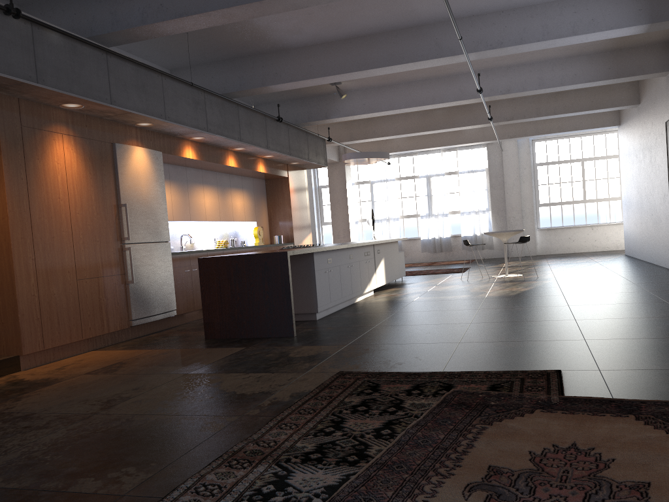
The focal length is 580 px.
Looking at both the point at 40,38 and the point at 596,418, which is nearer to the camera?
the point at 596,418

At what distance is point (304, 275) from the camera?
7.61 m

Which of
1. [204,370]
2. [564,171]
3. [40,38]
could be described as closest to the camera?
[204,370]

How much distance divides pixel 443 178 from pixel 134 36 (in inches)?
556

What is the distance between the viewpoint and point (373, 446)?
2879 millimetres

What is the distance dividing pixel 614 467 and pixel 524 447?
406mm

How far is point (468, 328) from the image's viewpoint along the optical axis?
6.15m

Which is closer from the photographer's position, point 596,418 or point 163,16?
point 596,418

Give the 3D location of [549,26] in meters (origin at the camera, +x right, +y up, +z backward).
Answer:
(2.52, 3.15, -7.69)

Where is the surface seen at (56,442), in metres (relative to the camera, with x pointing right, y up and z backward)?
(-1.77, -1.05, -3.39)

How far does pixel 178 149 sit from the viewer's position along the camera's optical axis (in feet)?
27.7

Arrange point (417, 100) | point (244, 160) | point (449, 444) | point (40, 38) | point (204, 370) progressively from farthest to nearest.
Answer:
1. point (417, 100)
2. point (244, 160)
3. point (40, 38)
4. point (204, 370)
5. point (449, 444)

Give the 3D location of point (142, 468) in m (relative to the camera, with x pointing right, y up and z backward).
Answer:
(-1.08, -1.02, -2.87)

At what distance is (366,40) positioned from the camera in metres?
8.40

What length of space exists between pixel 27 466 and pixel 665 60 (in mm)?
10813

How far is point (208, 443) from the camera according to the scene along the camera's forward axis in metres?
3.16

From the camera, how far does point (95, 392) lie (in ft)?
15.0

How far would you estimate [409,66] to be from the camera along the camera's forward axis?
27.7 ft

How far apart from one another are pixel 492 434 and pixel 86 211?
5.51 m

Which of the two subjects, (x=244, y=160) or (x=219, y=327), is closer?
(x=219, y=327)

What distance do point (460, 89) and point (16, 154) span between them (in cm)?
773

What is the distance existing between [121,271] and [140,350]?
4.10 feet

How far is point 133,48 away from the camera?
26.9ft
